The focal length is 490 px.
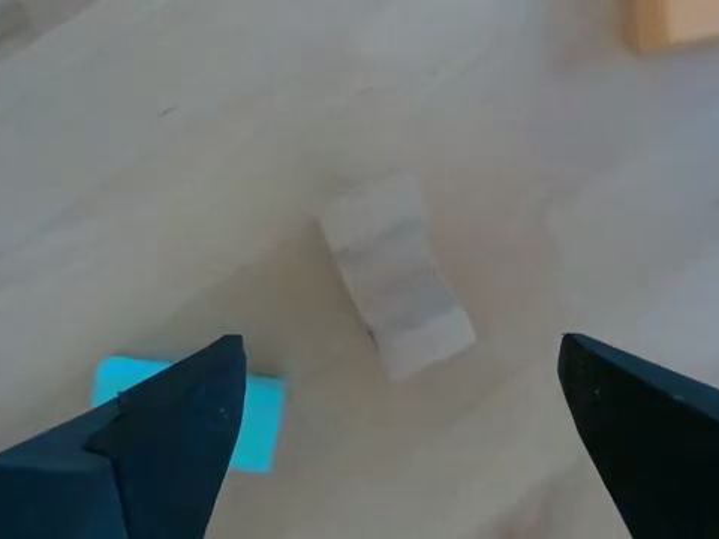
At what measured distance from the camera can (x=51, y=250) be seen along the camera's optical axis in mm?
155

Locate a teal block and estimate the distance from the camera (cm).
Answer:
(259,425), 16.5 cm

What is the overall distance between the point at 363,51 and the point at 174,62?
0.201ft

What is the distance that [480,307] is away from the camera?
184mm

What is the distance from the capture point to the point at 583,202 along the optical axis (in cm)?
18.4

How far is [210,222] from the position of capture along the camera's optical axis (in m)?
0.163

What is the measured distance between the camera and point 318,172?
6.55 inches

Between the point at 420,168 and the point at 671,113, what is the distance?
0.101m

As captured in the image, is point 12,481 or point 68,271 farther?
point 68,271

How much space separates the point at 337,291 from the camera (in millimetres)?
174

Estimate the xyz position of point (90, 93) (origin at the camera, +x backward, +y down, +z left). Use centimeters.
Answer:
(-15.1, -5.5, 8.5)

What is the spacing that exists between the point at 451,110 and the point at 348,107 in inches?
1.44

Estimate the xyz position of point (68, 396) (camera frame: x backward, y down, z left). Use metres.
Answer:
(-0.163, 0.043, 0.100)

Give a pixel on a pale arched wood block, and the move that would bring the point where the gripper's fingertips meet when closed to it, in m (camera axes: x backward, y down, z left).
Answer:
(397, 292), offset (-0.068, -0.012, -0.005)

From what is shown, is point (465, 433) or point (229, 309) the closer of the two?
point (229, 309)

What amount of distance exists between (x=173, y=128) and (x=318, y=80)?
50 mm

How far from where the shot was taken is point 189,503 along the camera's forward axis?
0.077 metres

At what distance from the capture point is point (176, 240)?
0.162 m

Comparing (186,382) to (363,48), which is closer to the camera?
(186,382)
